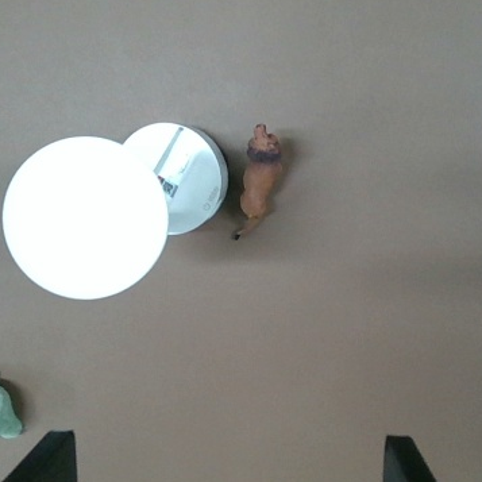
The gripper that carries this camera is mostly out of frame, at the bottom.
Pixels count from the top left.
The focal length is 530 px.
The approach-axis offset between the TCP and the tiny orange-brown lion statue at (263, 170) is 0.36 metres.
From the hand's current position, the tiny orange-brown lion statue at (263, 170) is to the right.
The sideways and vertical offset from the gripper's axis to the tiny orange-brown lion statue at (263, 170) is 0.01 metres right and 0.13 metres up.
